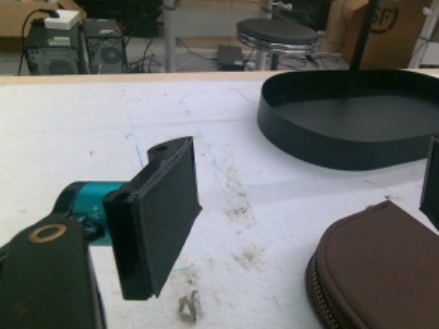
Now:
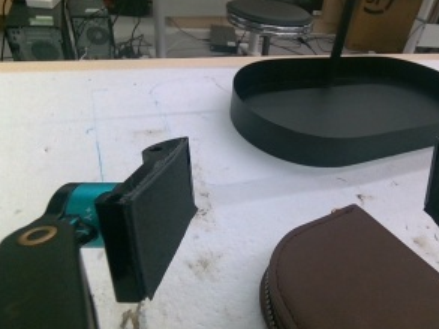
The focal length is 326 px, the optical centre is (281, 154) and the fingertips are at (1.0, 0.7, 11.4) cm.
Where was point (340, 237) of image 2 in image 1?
[380, 229]
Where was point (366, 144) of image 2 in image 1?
[390, 149]
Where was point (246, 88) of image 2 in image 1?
[274, 98]
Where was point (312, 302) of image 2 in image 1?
[362, 286]
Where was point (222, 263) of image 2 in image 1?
[266, 256]
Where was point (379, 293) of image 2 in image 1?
[422, 279]
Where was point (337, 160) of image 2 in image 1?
[364, 164]
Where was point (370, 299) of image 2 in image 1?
[415, 284]
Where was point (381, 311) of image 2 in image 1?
[426, 295]
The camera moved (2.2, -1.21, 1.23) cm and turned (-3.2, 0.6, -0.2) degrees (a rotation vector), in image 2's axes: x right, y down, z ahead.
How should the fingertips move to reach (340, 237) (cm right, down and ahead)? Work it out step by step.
In image 1: (380, 229)
Lens distortion: small
With the camera's turn undone = (380, 229) rotated by (3.2, -0.6, 0.2) degrees = (375, 210)
Shift in x = 375 − 340 = 35 px
Pixels from centre = 375 − 281 = 94 px
Depth = (focal length × move right − pixels from centre × move ahead) / shift = (326 × 2.2 − 94 × 1.23) / 35 = (717.2 − 115.62) / 35 = 601.58 / 35 = 17.2 cm
Right of the camera = (x − centre x) × depth / focal length = (340 − 281) × 17.2 / 326 = 3.1 cm
Down from the camera = (y − centre y) × depth / focal length = (237 − 154) × 17.2 / 326 = 4.4 cm
From the fingertips = (right, down, depth) − fingertips = (3.1, 4.4, 17.2) − (1.0, 0.7, 11.4) = (2.1, 3.7, 5.8) cm
Would closing now pinch that exact spot? no
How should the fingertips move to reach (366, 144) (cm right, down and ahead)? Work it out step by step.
In image 1: (390, 149)
Lens distortion: small
With the camera's turn undone = (390, 149) rotated by (3.2, -0.6, 0.2) degrees = (387, 131)
Shift in x = 387 − 366 = 21 px
Pixels from centre = 387 − 281 = 106 px
Depth = (focal length × move right − pixels from centre × move ahead) / shift = (326 × 2.2 − 106 × 1.23) / 21 = (717.2 − 130.38) / 21 = 586.82 / 21 = 27.9 cm
Right of the camera = (x − centre x) × depth / focal length = (366 − 281) × 27.9 / 326 = 7.3 cm
Down from the camera = (y − centre y) × depth / focal length = (144 − 154) × 27.9 / 326 = -0.9 cm
From the fingertips = (right, down, depth) − fingertips = (7.3, -0.9, 27.9) − (1.0, 0.7, 11.4) = (6.3, -1.6, 16.5) cm
Would closing now pinch that exact spot? no
